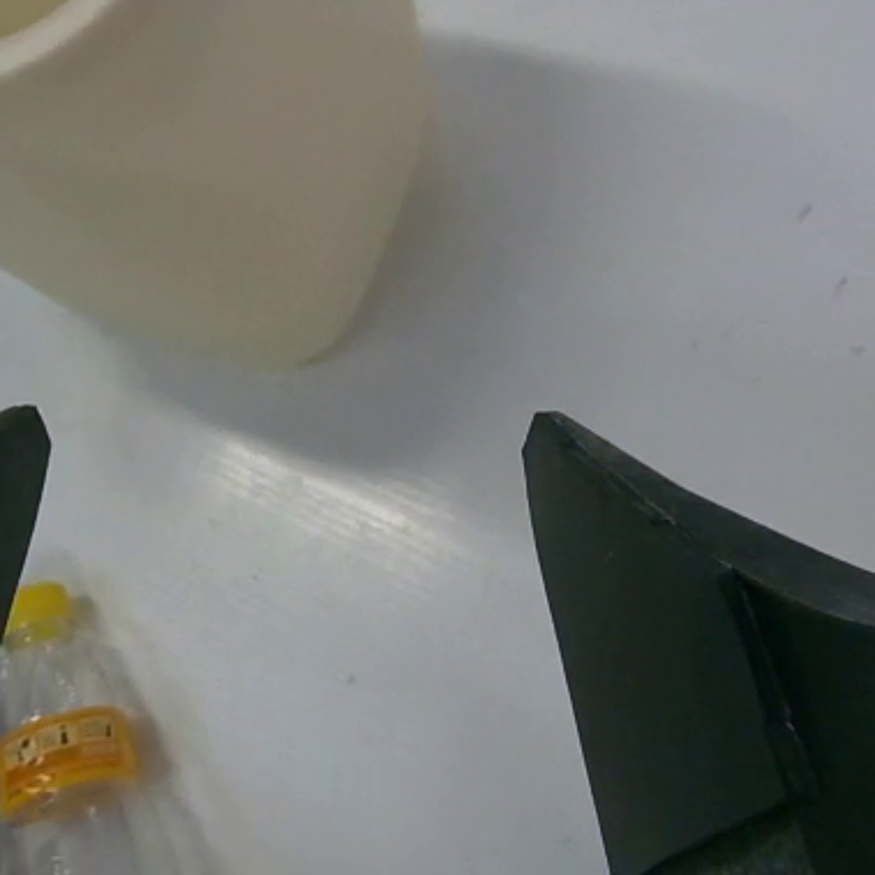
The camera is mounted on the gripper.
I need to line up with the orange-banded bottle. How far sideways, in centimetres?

Left: 9.3 centimeters

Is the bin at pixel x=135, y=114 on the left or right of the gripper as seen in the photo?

Left

